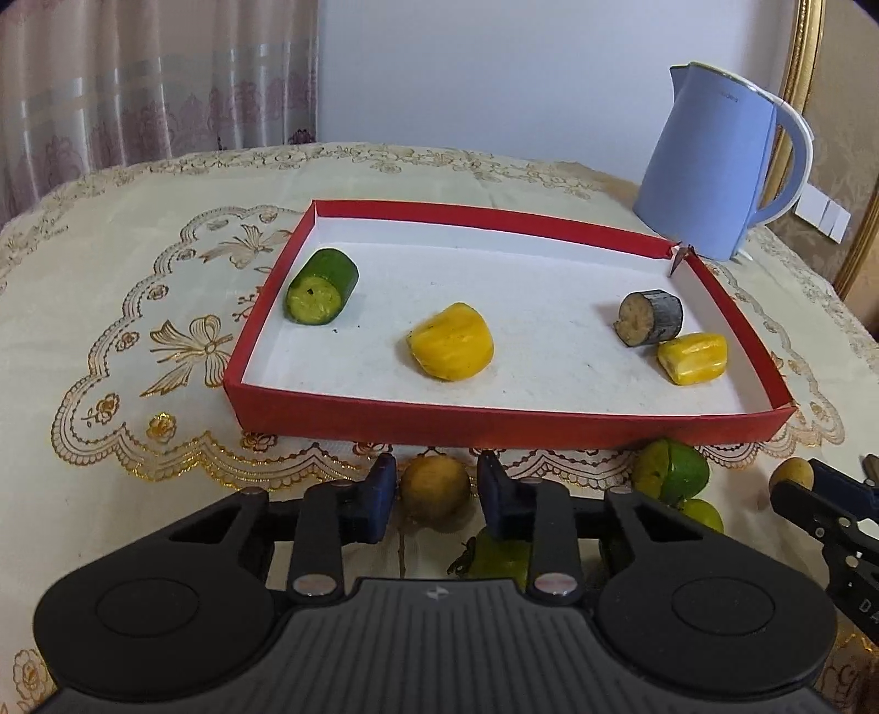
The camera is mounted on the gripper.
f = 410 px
Input: Suppose the gripper picks items starting from the bottom of the frame and working up. Which of the yellow chunk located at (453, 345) or the blue kettle does it pick first?
Output: the yellow chunk
Input: Turn the image a quarter turn anticlockwise: which of the yellow chunk or the blue kettle is then nearer the left-hand edge?
Output: the blue kettle
Input: If a person has spotted the yellow chunk, is looking rightward in the picture the right advice for finding the blue kettle?
Output: yes
Input: If you moved straight from the lens to each object at the same pace, which trip, to the yellow chunk or the blue kettle, would be quicker?
Output: the yellow chunk
Input: Picture this frame reflected across its horizontal center line. On which side of the yellow chunk, left or right, does the blue kettle land?
Output: right
